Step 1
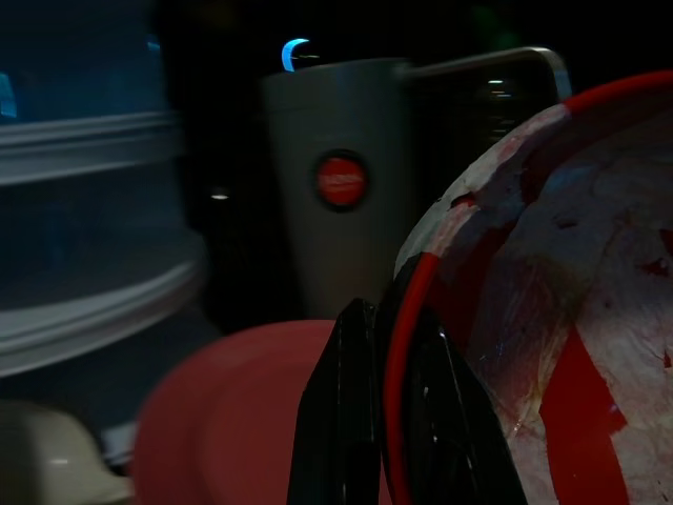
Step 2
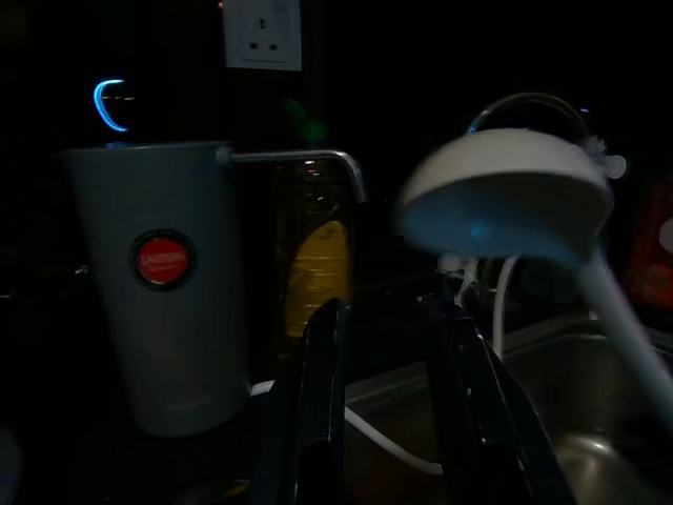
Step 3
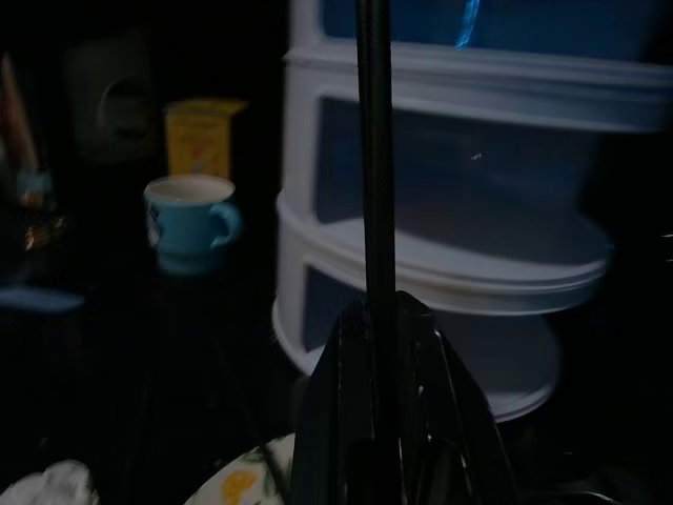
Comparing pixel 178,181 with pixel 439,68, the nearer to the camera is pixel 439,68.
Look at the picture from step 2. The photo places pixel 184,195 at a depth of 0.313 m.
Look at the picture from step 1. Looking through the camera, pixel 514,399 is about 0.132 m away.
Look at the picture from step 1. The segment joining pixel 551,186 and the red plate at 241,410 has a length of 0.248 m.
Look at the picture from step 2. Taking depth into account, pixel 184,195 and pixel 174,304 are 0.084 m apart.
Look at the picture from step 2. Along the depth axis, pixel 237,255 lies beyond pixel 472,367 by 0.285 m.
